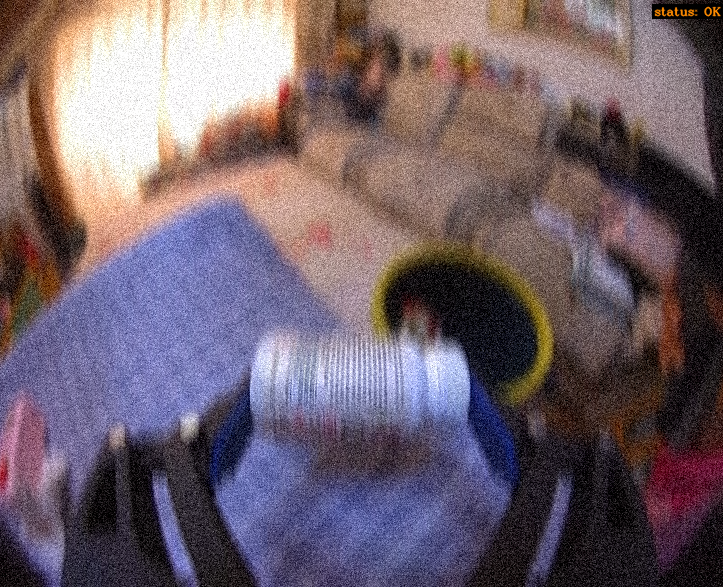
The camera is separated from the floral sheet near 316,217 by 1345 mm.
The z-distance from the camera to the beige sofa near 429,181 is 1084 mm.
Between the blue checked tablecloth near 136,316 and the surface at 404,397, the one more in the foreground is the surface at 404,397.
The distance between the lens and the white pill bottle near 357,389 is 92 mm.
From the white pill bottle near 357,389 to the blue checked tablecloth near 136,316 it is 253 mm.
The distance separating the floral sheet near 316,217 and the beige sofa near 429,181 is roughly 582 mm.
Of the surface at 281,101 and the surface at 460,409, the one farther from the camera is the surface at 281,101.
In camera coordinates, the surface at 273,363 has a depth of 95 mm.
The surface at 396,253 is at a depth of 1158 mm.
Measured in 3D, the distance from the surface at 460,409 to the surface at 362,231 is 1219 mm.
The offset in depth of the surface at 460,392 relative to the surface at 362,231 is -1168 mm.
